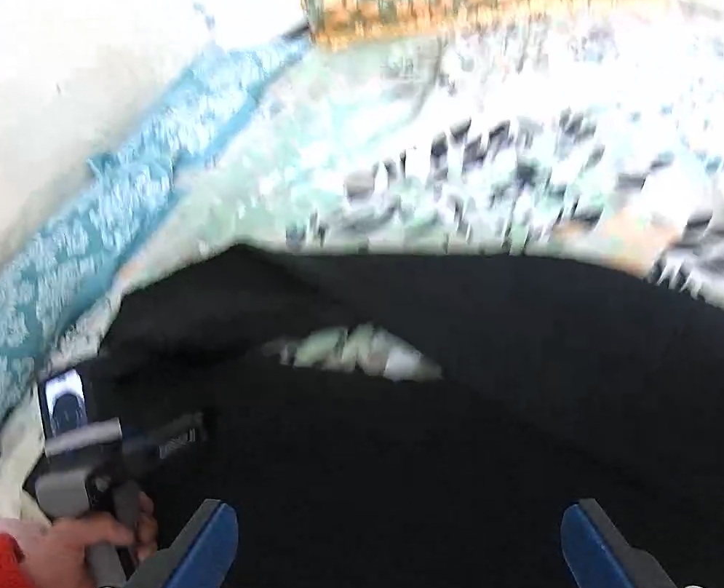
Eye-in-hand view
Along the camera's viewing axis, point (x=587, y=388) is 25.6 centimetres out.
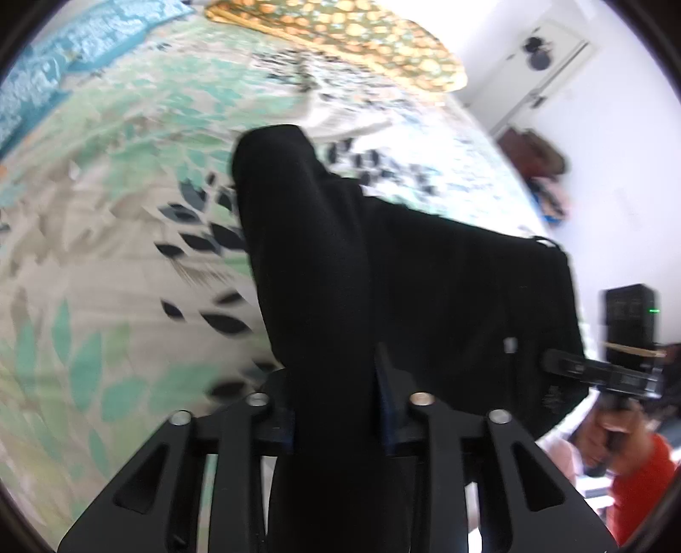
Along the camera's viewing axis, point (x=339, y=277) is 11.0 centimetres out.
